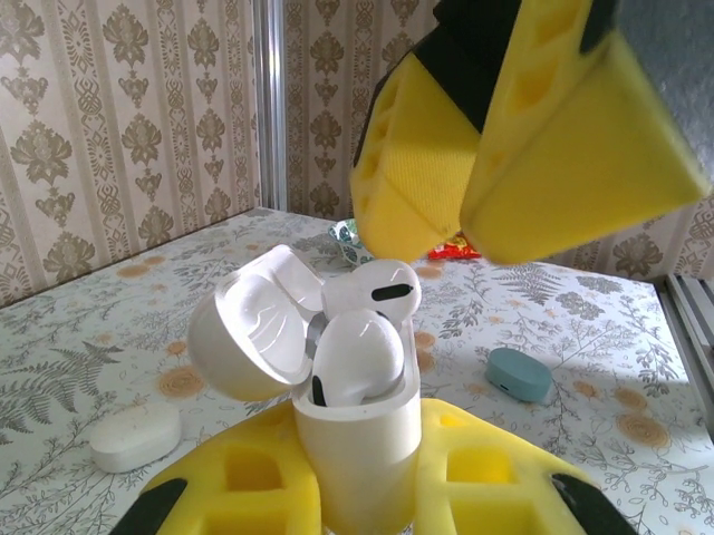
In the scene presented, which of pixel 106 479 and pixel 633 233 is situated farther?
pixel 633 233

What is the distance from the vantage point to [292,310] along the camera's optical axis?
7.4 cm

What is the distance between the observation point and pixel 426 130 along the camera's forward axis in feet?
0.428

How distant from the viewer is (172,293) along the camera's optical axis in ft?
1.777

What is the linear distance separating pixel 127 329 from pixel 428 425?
469mm

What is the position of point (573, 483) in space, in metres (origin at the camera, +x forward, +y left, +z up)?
(0.061, -0.030, -0.031)

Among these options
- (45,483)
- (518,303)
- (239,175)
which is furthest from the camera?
(239,175)

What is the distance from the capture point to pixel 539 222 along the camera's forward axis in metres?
0.077

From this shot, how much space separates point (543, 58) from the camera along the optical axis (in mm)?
76

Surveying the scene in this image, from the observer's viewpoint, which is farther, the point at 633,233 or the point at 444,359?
the point at 633,233

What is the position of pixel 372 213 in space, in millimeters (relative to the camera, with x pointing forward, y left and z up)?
(121, -3, 15)

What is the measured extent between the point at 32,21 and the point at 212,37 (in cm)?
28.0

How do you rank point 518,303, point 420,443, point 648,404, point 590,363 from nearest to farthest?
point 420,443 < point 648,404 < point 590,363 < point 518,303

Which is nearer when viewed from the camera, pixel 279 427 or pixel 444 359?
pixel 279 427

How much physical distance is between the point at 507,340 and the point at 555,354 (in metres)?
0.051

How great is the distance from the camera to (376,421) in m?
0.062

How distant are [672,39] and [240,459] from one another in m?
0.094

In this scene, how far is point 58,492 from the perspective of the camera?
0.940 feet

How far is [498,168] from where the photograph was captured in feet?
0.247

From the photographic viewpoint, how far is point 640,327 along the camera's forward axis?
52.0 cm

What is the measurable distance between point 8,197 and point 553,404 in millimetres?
618

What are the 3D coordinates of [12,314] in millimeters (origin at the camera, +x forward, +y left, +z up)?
(478, 387, -52)

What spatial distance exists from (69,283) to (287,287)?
0.594 metres
